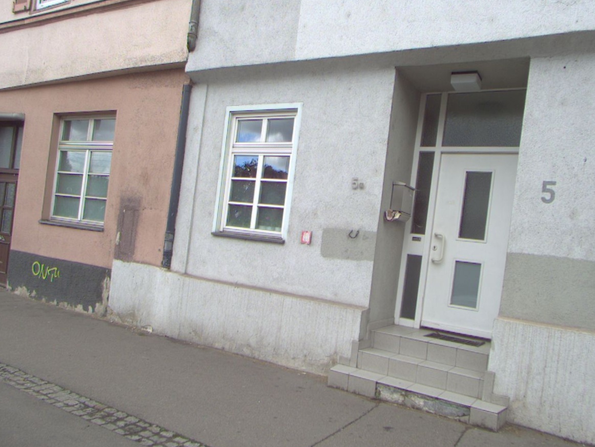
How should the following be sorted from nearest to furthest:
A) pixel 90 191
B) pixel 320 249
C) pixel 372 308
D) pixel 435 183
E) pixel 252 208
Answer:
1. pixel 372 308
2. pixel 320 249
3. pixel 252 208
4. pixel 435 183
5. pixel 90 191

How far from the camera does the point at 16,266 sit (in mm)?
8844

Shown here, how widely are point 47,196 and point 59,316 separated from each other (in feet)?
7.55

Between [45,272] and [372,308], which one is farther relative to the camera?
[45,272]

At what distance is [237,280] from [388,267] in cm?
198

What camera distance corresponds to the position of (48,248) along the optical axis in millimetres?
8478

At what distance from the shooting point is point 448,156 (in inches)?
248

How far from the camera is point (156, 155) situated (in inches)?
291

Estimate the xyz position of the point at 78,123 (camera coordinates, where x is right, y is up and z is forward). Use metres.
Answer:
(-3.75, 1.63, 8.70)

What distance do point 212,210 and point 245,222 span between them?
1.62 ft

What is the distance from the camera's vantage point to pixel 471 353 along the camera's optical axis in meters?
5.09

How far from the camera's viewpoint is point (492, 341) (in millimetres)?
5780

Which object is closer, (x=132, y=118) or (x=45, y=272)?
(x=132, y=118)

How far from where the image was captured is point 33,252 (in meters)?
8.68

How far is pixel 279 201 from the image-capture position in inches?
268

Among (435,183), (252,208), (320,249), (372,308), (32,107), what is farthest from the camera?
(32,107)

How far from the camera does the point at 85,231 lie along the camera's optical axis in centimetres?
806

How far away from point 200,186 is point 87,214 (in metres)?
2.50

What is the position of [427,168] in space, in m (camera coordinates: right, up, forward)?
(1.87, 0.76, 7.40)

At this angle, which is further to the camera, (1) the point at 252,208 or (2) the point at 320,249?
(1) the point at 252,208

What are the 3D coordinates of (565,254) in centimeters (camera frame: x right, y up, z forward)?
(247, -28, 471)

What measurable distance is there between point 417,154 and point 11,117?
23.8 ft

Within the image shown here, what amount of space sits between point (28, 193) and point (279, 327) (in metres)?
5.64
